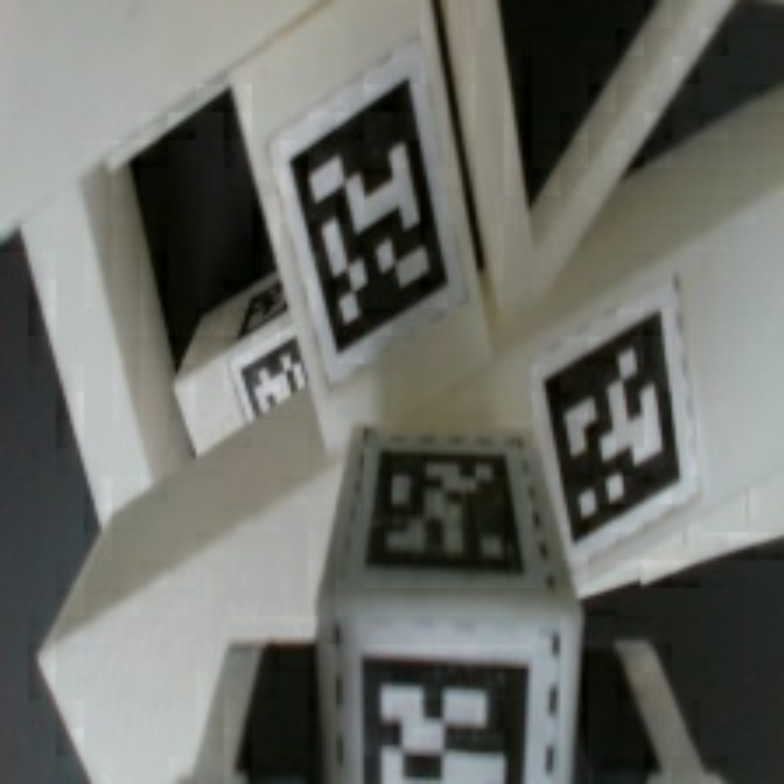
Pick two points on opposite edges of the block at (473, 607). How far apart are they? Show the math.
Physical span: about 3.0 cm
Edges: (320, 607), (575, 607)
Span in pixels = 575 - 320 = 255 px
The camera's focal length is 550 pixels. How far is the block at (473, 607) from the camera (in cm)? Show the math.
Distance = focal length * physical span / span in pixels = 550 * 3.0 / 255 = 6.5 cm
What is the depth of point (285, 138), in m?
0.090
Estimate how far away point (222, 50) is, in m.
0.086
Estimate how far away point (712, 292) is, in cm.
9.6
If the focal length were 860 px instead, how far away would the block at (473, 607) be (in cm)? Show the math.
Distance = focal length * physical span / span in pixels = 860 * 3.0 / 255 = 10.1 cm
